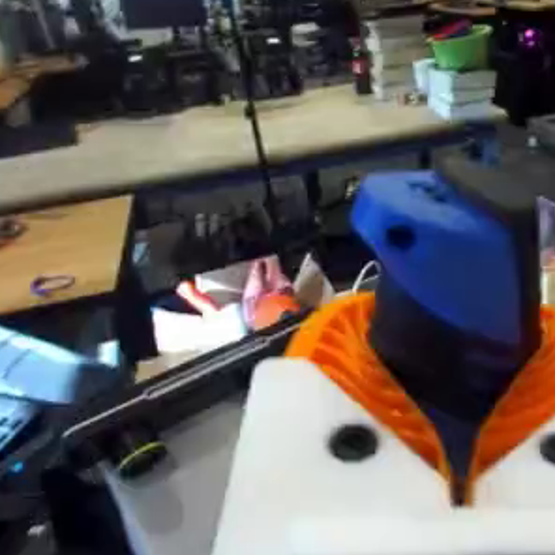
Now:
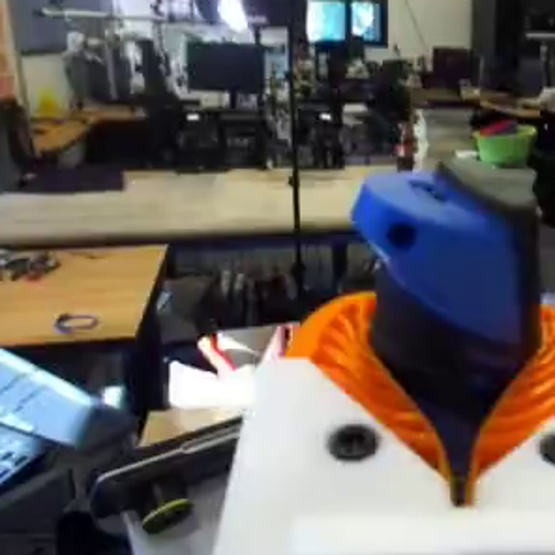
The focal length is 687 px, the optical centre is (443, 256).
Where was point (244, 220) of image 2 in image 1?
[207, 159]
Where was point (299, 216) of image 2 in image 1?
[262, 150]
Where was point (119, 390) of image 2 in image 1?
[113, 345]
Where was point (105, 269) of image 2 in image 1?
[73, 227]
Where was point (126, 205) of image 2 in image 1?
[83, 159]
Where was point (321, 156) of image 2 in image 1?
[276, 83]
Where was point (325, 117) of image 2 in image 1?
[273, 41]
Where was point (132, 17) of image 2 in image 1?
out of view
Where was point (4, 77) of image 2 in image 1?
out of view
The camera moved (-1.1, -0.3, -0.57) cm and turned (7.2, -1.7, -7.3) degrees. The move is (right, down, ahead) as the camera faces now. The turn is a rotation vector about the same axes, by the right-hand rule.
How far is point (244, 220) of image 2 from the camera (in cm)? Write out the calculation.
In image 1: (207, 159)
Lens distortion: small
With the camera's turn undone = (207, 159) rotated by (-7.2, 1.7, 7.3) degrees = (241, 219)
Shift in x = 241 - 244 = -3 px, too small to triangulate
Estimated depth ≈ 219.1 cm
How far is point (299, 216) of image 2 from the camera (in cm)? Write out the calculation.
In image 1: (262, 150)
Lens distortion: small
With the camera's turn undone = (262, 150) rotated by (-7.2, 1.7, 7.3) degrees = (295, 217)
Shift in x = 295 - 299 = -4 px, too small to triangulate
Estimated depth ≈ 222.3 cm
